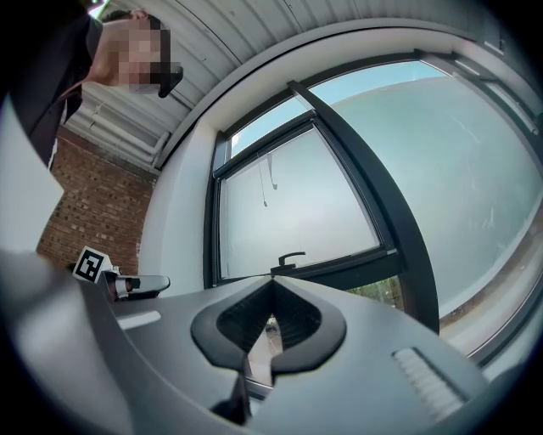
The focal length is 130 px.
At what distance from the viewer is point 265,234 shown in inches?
24.81

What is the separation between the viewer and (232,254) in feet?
2.30

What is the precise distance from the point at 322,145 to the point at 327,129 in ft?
0.31

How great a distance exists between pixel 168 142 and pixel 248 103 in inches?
43.45

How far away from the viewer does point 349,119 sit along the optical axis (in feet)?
1.83

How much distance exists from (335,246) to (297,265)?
170mm

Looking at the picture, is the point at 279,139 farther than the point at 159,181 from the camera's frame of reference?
No

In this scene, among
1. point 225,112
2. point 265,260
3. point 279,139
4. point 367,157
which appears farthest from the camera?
point 225,112

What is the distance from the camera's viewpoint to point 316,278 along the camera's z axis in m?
0.39

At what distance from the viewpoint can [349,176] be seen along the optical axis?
0.44 metres

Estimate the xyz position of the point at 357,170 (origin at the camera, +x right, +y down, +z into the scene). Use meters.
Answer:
(0.309, -0.157, 0.411)

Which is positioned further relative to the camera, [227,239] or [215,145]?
[215,145]

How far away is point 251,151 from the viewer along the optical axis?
2.511 ft

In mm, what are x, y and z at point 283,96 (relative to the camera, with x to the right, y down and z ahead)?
(91, -1108, 963)

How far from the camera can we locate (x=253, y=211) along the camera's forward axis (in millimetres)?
718

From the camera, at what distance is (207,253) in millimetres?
667

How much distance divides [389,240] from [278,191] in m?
0.53
